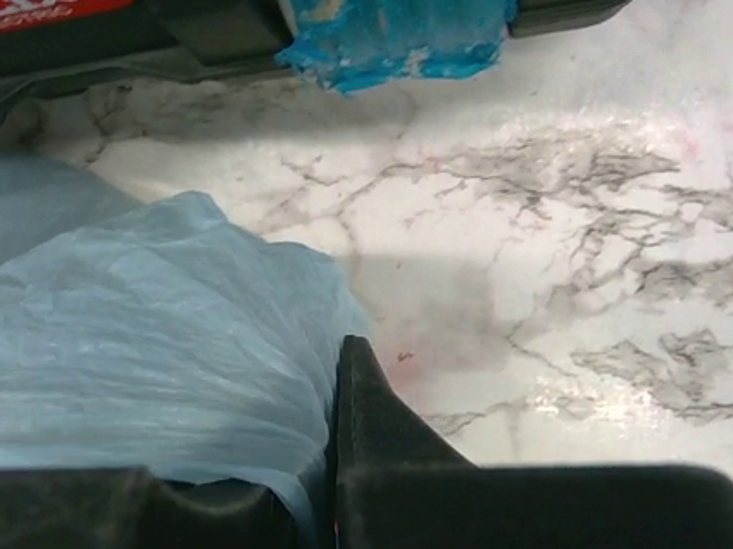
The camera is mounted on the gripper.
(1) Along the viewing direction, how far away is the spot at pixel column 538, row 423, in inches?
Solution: Close to 12.9 inches.
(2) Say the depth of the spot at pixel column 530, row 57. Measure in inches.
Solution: 12.3 inches from the camera.
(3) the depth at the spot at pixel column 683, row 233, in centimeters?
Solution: It's roughly 31.3 centimeters from the lens.
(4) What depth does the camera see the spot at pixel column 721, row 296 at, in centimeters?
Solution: Maybe 31.4 centimeters.
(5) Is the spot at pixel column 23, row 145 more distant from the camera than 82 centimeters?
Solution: no
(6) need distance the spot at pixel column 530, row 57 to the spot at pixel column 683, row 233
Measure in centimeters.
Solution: Just about 10.8 centimeters.
